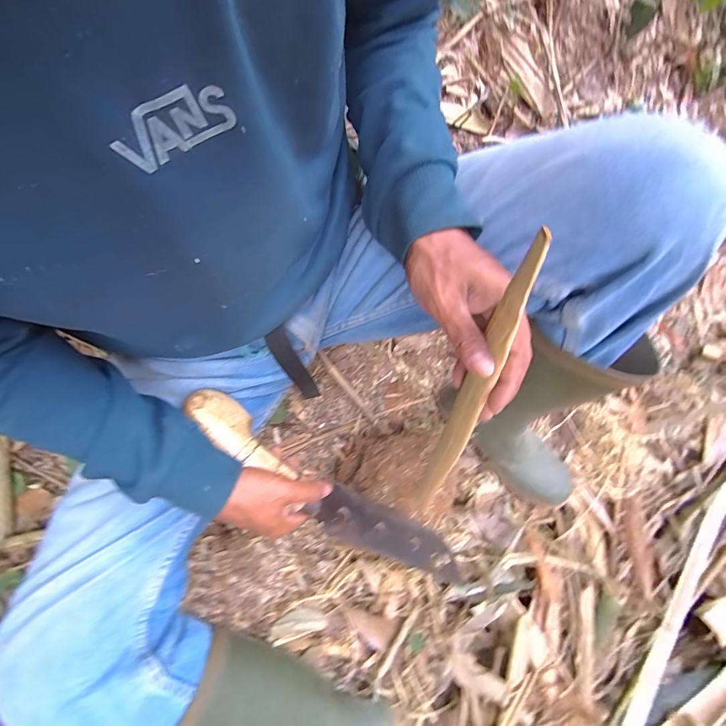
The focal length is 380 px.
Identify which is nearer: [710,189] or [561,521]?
[710,189]

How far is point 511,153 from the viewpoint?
11.31 inches

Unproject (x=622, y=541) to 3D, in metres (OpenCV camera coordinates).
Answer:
(0.441, 0.303, 0.645)

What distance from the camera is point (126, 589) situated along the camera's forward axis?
37.9cm

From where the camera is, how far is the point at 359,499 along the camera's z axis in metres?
0.454

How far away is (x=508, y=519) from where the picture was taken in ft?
1.950

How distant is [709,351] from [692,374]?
5.8 cm

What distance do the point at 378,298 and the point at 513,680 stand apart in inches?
22.41

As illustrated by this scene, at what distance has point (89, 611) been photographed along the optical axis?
1.167 ft

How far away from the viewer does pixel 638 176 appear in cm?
22.6

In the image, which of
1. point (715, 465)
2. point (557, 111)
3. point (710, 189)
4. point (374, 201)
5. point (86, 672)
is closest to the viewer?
point (710, 189)

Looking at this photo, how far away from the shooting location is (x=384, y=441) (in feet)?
1.663

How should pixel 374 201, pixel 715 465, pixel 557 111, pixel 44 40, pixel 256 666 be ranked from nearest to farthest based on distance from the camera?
1. pixel 44 40
2. pixel 374 201
3. pixel 256 666
4. pixel 715 465
5. pixel 557 111

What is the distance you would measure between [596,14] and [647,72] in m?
0.188

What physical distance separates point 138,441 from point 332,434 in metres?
0.306

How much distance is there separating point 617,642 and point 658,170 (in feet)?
2.601

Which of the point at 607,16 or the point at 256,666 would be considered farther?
the point at 607,16

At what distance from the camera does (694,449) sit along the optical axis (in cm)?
71.7

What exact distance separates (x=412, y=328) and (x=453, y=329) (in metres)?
0.154

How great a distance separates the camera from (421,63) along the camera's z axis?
1.001 feet

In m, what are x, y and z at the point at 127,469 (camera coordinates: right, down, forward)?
(-0.188, 0.085, 0.303)

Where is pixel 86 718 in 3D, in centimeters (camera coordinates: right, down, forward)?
(-25.2, 32.4, 34.6)

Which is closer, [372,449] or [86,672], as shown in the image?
[86,672]
